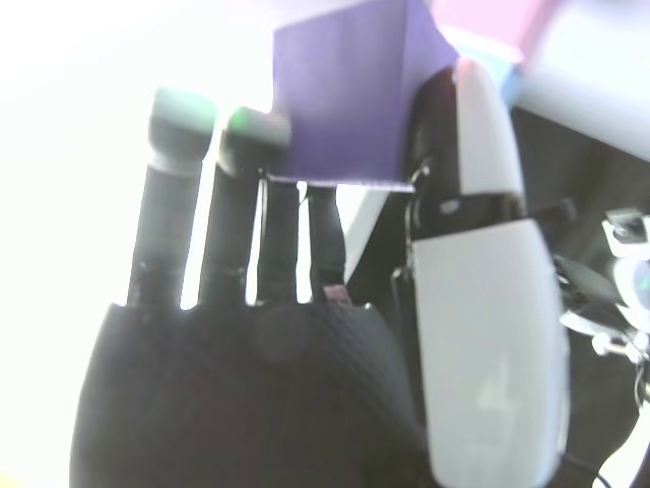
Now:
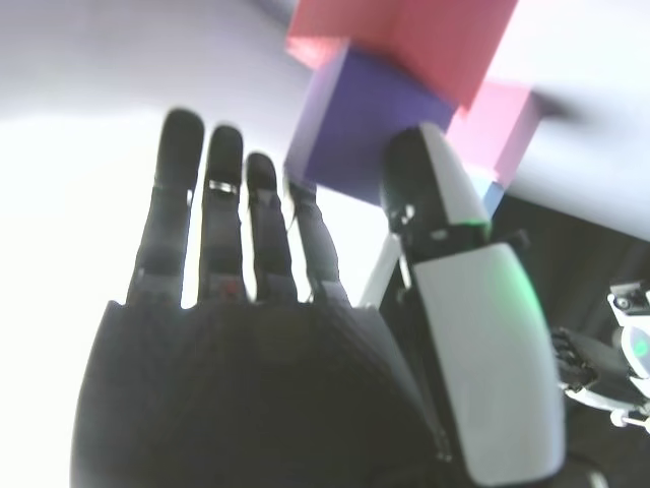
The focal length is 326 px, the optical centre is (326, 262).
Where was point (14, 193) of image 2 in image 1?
out of view
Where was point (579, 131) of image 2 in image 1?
[620, 8]
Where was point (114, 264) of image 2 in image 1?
[71, 154]
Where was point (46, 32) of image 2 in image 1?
out of view
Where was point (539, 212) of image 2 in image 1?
[550, 128]
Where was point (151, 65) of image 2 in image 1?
out of view
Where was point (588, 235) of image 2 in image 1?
[598, 155]
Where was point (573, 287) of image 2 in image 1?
[573, 210]
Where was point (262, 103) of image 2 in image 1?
out of view
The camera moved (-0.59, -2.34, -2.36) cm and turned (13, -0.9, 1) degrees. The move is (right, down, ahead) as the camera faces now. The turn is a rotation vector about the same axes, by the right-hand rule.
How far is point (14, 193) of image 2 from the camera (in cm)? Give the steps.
In image 1: out of view, so can't triangulate
Depth ≈ 19.7 cm
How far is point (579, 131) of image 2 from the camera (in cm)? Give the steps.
In image 1: (620, 8)
Lens distortion: too large to triangulate
Depth ≈ 29.0 cm
